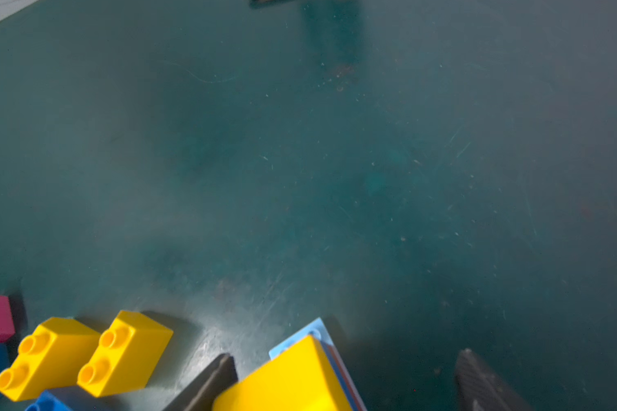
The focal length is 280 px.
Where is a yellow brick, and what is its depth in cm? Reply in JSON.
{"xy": [117, 370], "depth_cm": 14.7}
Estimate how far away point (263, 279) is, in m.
0.178
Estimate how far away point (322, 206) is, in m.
0.192
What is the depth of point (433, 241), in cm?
17.2
